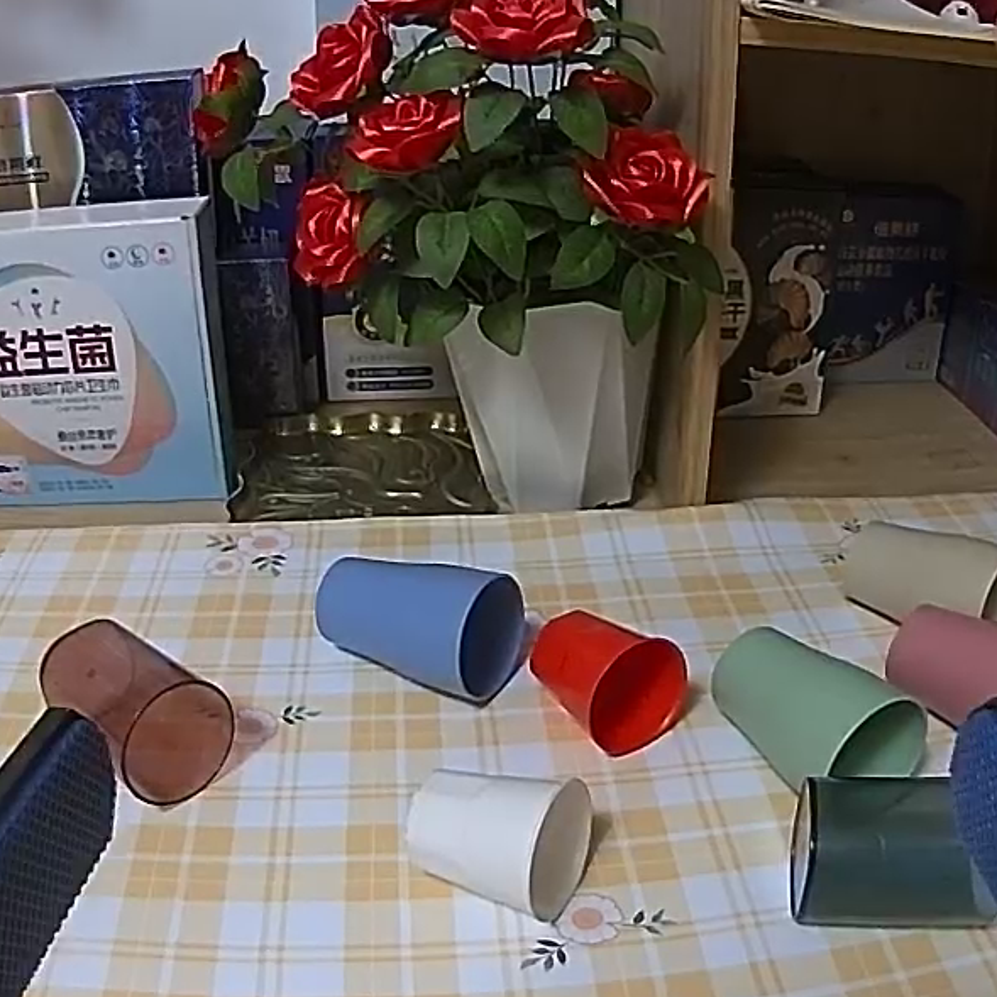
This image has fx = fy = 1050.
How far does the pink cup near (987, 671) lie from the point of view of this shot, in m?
Estimated at 0.494 metres.
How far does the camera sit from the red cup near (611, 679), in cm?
Close to 54.4 centimetres.
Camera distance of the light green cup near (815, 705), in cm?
Estimated at 47.2 centimetres.
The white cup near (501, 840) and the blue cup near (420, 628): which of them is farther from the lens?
The blue cup is the farther one.
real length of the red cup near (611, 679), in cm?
Looks like 8.7 centimetres.
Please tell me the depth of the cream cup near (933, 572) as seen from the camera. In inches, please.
It's roughly 23.3 inches from the lens.
